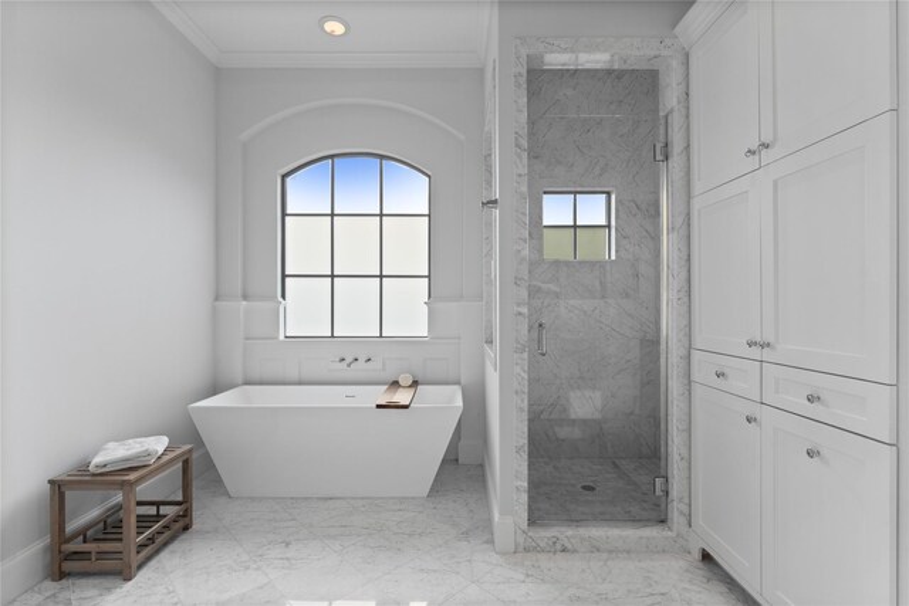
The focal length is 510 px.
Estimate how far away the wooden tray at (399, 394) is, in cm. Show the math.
Opposite edges: (375, 407), (417, 381)
True size ≈ 30.3 cm
Apparent size = √((417 − 375)² + (407 − 381)²) = 49 px
Distance = focal length × true size / apparent size = 510 × 30.3 / 49 = 315.4 cm
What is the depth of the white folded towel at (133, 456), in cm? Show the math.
Opposite edges: (90, 460), (166, 449)
True size ≈ 34.2 cm
Apparent size = √((166 − 90)² + (460 − 449)²) = 77 px
Distance = focal length × true size / apparent size = 510 × 34.2 / 77 = 226.5 cm
